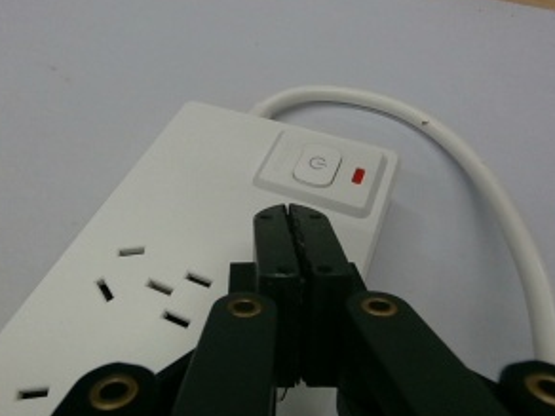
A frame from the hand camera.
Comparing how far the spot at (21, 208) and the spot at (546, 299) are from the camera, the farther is the spot at (21, 208).
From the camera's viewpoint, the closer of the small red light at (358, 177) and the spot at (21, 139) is the small red light at (358, 177).
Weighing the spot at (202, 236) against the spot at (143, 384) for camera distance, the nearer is the spot at (143, 384).
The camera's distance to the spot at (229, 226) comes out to 12.5 centimetres.
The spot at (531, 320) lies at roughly 12.9 centimetres from the camera.
